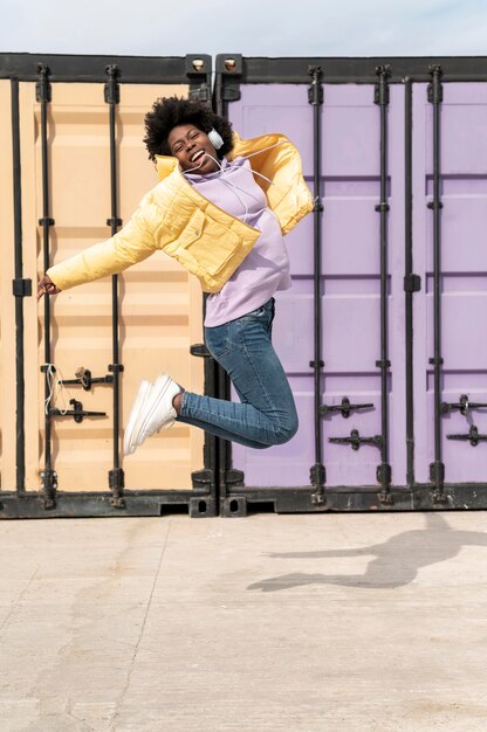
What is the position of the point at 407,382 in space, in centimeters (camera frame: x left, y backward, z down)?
(-118, -734, 12)

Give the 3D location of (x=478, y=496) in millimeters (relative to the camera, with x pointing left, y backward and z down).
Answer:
(-1698, -7375, 944)

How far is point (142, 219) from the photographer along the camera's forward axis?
4180mm

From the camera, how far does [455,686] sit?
375 centimetres

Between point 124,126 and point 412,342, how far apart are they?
2554 mm

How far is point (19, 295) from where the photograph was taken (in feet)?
23.5

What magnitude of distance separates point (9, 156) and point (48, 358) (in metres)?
1.44

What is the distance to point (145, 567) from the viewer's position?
18.9ft

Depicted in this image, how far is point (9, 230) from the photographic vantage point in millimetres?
7176

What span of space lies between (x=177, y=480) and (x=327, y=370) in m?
1.33

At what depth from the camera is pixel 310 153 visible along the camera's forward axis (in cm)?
718

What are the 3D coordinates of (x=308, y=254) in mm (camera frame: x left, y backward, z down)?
(-461, -7230, -793)

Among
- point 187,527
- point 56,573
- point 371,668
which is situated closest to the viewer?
point 371,668

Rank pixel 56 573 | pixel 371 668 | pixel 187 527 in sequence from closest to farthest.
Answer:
pixel 371 668, pixel 56 573, pixel 187 527

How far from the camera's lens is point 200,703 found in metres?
3.62

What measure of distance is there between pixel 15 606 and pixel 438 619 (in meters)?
2.03

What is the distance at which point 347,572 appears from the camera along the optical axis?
552 cm

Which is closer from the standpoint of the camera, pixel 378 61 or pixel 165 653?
pixel 165 653

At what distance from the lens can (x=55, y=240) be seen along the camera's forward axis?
23.6 feet

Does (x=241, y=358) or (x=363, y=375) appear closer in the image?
(x=241, y=358)

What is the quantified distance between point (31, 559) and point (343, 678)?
272 centimetres

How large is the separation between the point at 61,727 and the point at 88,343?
13.4ft

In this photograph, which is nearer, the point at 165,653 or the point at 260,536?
the point at 165,653
